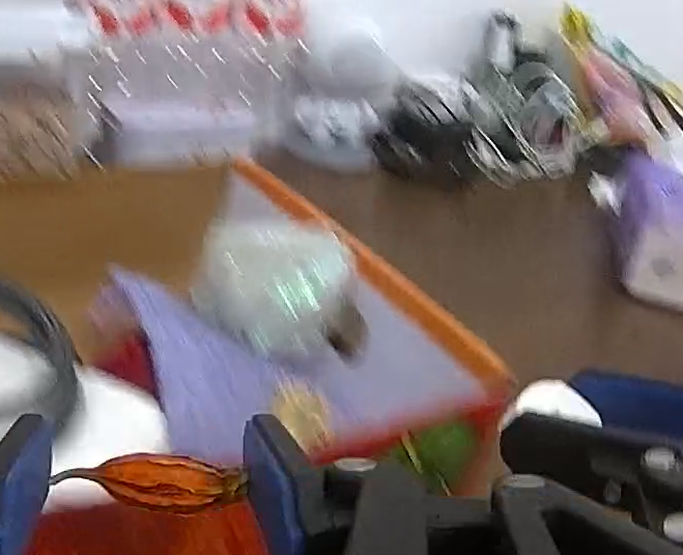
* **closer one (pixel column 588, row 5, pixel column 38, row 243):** pixel column 38, row 243
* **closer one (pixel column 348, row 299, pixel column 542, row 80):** pixel column 348, row 299
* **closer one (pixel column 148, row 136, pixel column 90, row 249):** pixel column 90, row 249
